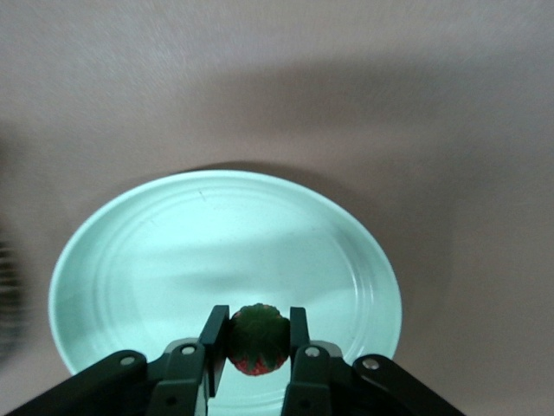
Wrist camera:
[request] depth of the surface at [270, 264]
[inches]
[reply] 7.9
[request] I need to know: is the surface at [204, 198] over 5 inches from the camera?
[reply] yes
[request] Determine whether the surface at [90, 254] is positioned at a distance of less than 3.1 inches from the camera.
[reply] no
[request] Farther one, the surface at [202, 398] or the surface at [23, 253]?
[reply] surface at [23, 253]
